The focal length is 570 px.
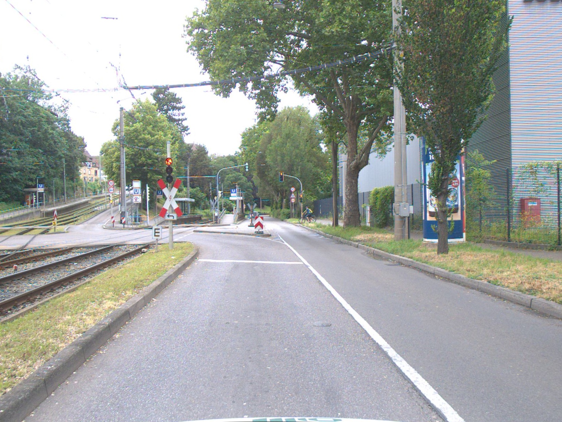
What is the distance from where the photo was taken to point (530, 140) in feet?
87.9

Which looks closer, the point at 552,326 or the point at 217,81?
the point at 552,326

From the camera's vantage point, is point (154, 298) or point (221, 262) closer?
point (154, 298)

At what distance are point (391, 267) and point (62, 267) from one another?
31.2 feet

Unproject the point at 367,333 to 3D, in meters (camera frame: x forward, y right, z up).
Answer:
(7.16, 1.08, -1.47)

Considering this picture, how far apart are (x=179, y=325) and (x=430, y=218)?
13368 millimetres

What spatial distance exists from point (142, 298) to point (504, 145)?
23436 millimetres

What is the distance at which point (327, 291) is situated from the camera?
10.7 metres

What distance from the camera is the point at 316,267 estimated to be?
15062 mm

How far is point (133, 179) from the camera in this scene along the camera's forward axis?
229 feet

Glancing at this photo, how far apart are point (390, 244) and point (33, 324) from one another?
631 inches

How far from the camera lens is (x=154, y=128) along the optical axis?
71.9 metres

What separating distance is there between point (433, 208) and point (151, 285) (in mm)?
11668

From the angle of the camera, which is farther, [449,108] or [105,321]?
[449,108]

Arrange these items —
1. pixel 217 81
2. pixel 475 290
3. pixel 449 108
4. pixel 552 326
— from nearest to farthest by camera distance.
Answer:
pixel 552 326 → pixel 475 290 → pixel 449 108 → pixel 217 81

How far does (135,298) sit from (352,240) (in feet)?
64.5

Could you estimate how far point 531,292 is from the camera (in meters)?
9.74

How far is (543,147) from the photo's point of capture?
26816 millimetres

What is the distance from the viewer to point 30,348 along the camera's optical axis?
5519 mm

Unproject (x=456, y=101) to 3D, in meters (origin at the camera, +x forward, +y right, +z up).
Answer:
(15.24, 4.69, 2.79)

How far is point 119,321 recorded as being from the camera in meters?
6.81

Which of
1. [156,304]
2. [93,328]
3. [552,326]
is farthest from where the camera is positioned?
[156,304]

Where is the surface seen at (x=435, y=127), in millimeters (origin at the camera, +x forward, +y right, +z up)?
(15956, 4325, 2231)
